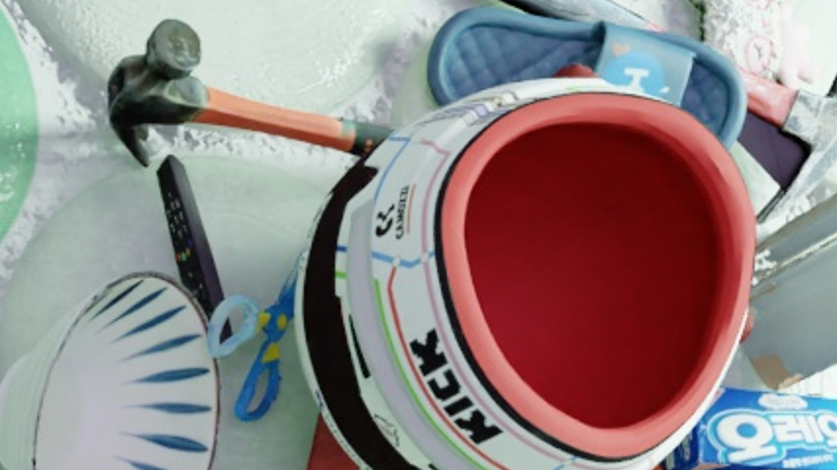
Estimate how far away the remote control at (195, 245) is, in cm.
107.7
